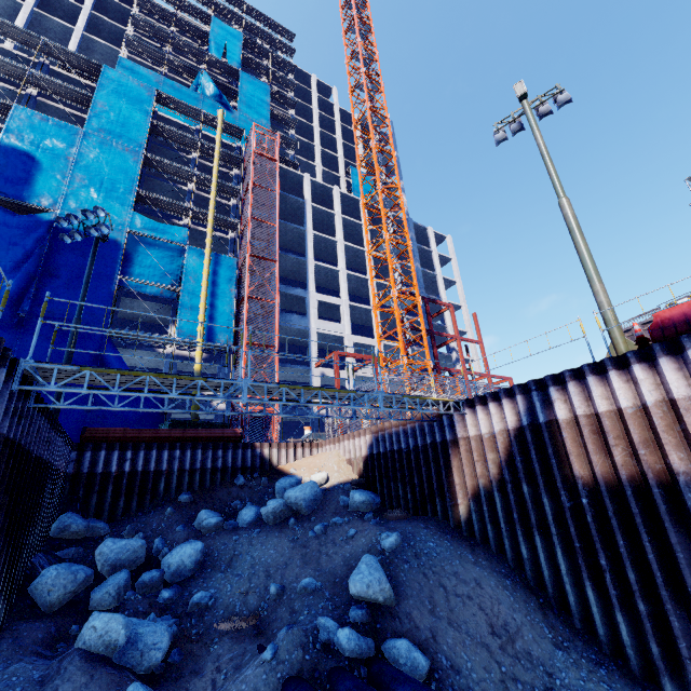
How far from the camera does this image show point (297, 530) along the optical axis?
13.0 metres

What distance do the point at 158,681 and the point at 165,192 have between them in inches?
1277

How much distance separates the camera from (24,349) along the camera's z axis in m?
19.8

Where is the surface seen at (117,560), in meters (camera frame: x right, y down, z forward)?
(-7.48, 7.05, 11.31)

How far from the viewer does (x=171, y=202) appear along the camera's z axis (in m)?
28.5

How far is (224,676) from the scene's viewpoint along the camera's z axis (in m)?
7.77

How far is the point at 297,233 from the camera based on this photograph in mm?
38156

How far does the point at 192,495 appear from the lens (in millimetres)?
16266

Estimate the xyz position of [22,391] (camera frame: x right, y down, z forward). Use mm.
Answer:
(-6318, 896, 6750)

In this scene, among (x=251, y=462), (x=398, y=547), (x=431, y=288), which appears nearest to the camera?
(x=398, y=547)

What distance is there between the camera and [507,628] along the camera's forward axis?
8.38 meters

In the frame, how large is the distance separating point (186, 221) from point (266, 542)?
89.9 ft

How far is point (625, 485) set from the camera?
7.92m

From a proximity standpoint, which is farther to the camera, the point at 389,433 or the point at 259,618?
the point at 389,433

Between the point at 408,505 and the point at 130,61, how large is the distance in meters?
48.9

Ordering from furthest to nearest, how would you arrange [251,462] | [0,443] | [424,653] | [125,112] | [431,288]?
[431,288], [125,112], [251,462], [424,653], [0,443]

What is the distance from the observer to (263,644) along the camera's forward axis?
861 centimetres

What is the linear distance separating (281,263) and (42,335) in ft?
69.0

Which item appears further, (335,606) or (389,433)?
(389,433)

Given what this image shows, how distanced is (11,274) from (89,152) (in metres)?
11.6

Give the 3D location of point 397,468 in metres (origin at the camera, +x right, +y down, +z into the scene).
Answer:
(2.19, 5.13, 14.47)

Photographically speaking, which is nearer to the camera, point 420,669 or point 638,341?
point 420,669

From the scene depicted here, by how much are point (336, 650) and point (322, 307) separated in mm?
31865
